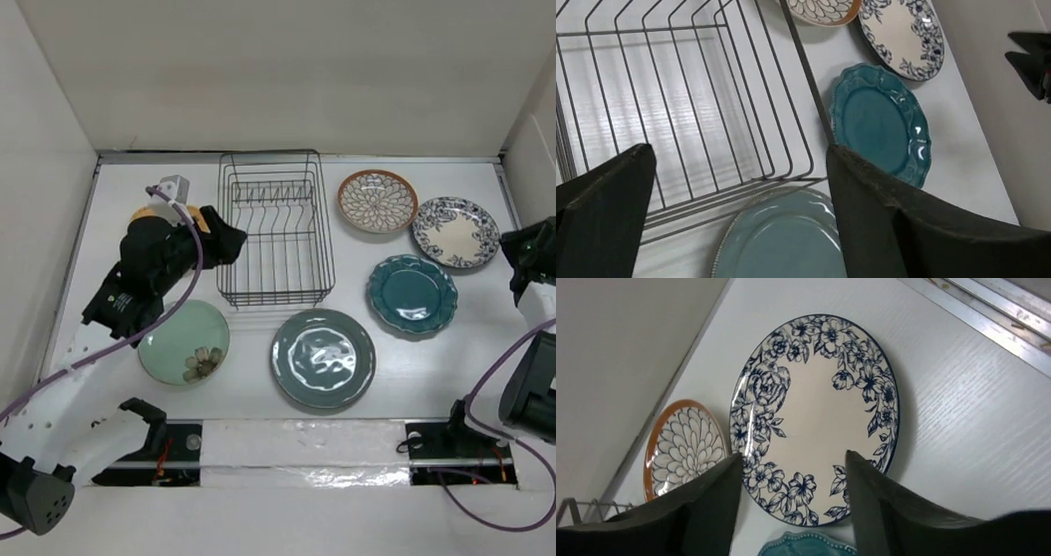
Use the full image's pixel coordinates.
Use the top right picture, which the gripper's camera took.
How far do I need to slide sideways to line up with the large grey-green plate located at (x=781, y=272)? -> 3.7 centimeters right
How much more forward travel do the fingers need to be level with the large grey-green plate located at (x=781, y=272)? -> 4.8 centimeters
